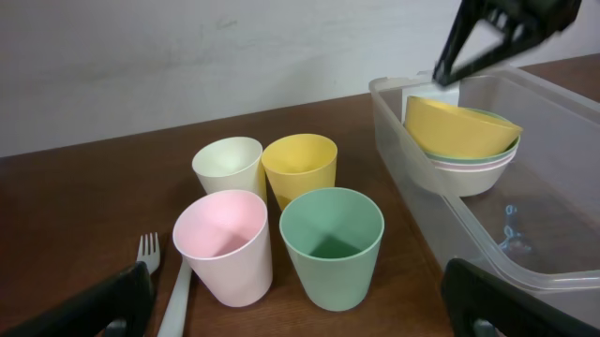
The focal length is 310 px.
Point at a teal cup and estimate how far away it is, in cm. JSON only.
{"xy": [332, 218], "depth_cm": 26.8}
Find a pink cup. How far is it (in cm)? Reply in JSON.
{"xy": [221, 241], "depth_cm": 28.7}
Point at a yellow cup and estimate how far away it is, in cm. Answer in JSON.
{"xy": [301, 154], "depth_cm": 34.6}
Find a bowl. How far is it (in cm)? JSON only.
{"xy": [455, 131], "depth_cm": 29.5}
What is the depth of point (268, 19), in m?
0.525
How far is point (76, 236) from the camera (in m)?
0.373
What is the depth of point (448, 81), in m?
0.272
